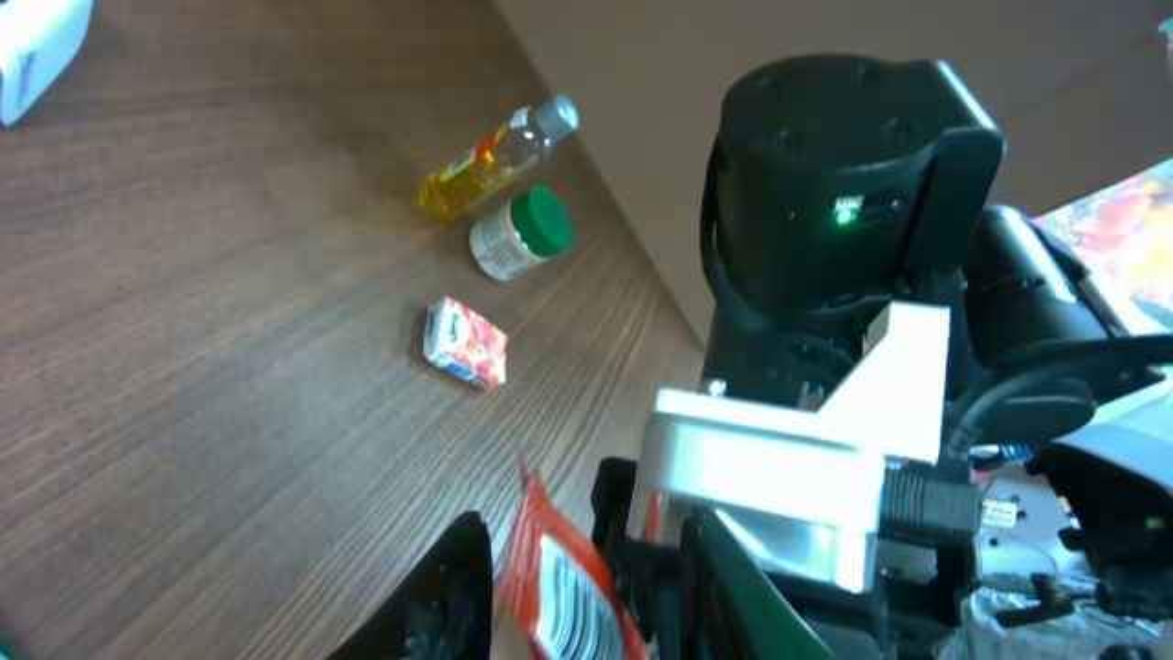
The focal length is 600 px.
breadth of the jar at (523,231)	2.4 inches
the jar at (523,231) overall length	3.9 inches
